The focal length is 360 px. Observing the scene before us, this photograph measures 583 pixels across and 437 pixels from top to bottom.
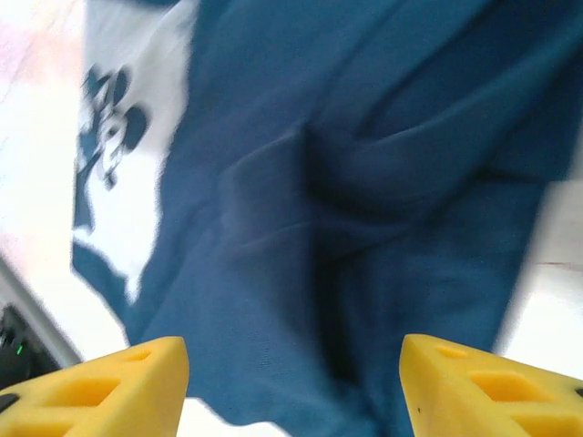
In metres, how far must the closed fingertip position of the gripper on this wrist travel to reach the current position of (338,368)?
0.072

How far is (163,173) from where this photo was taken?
217 millimetres

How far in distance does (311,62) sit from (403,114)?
49 mm

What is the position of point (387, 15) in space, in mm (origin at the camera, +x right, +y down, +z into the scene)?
(38, -77, 135)

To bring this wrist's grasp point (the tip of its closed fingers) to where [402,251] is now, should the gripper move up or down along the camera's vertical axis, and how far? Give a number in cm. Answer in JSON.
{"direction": "up", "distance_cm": 2.3}

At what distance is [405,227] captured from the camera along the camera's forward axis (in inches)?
5.37

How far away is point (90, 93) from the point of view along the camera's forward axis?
273mm

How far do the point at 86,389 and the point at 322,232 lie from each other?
0.324ft

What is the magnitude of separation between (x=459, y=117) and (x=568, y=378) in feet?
0.280

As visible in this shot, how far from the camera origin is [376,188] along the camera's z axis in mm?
137

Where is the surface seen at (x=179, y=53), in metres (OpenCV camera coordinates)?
(-0.061, -0.095, 0.203)

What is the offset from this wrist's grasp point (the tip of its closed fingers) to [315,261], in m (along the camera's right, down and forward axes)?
(0.011, -0.017, 0.059)

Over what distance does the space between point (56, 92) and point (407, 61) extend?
35.7cm

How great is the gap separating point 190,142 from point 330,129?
0.090 m

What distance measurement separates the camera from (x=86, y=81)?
11.17 inches

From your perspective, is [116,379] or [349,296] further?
[349,296]

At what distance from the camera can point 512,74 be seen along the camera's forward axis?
0.367 feet

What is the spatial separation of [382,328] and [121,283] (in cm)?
19.4

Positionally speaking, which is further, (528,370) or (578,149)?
(578,149)

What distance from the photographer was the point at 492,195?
11.8 cm

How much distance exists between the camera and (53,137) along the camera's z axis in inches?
14.19

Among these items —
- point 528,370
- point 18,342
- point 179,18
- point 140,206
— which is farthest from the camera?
point 18,342

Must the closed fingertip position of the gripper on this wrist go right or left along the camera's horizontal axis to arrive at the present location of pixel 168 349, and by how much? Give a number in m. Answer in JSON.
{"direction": "left", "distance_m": 0.029}

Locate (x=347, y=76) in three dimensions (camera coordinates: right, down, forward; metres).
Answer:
(0.025, -0.059, 0.147)

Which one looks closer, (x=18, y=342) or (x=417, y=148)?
(x=417, y=148)

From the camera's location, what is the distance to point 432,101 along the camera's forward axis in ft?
0.417

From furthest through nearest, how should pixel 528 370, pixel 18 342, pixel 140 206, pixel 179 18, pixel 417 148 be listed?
pixel 18 342 > pixel 140 206 > pixel 179 18 > pixel 417 148 > pixel 528 370
